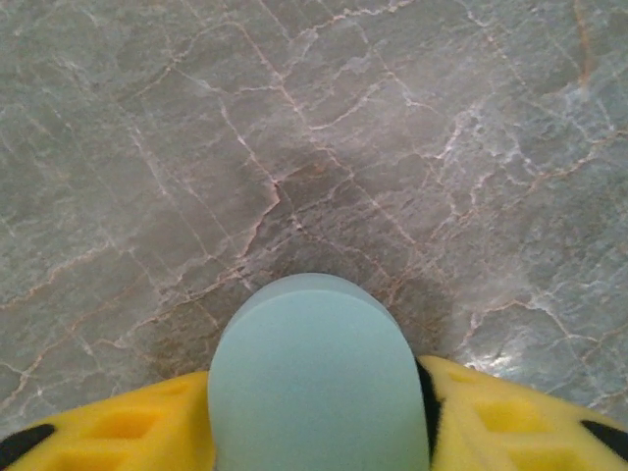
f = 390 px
Q: Does the point at (80, 425) fall at a range of less than 1.2 inches from the camera?
A: no
Q: camera to the point at (361, 48) distance pls
(in inches)
A: Roughly 3.5 inches.
Q: Pick the farther one: the point at (489, 383) or the point at (476, 298).
A: It would be the point at (476, 298).
Q: Depth reading at the point at (29, 147)? (in inches)
A: 3.5 inches, roughly.
Q: Is the point at (371, 235) less than 7.9 inches from the camera?
A: yes
Q: Camera-to-point at (550, 334) range? (in inches)
A: That's 3.8 inches.
